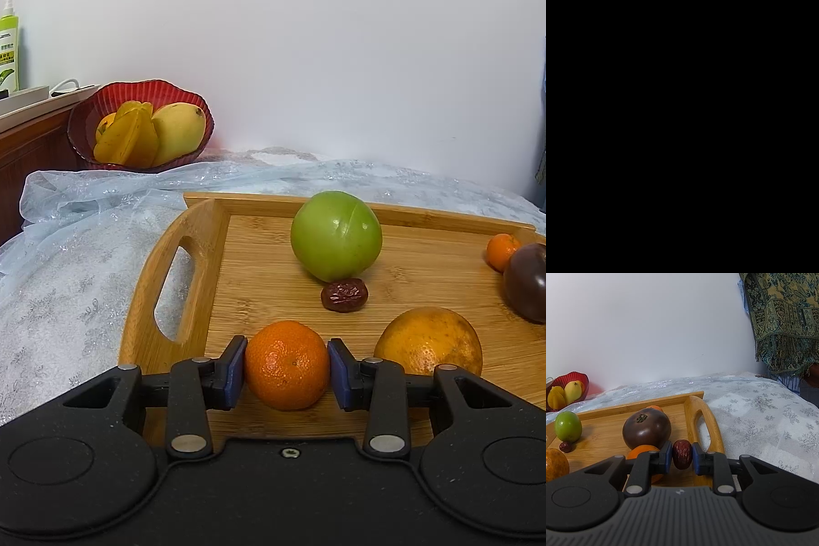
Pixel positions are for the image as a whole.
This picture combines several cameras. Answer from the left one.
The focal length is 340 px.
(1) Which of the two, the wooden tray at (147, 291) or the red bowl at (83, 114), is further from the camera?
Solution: the red bowl
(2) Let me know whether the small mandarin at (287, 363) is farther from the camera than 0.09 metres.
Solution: yes
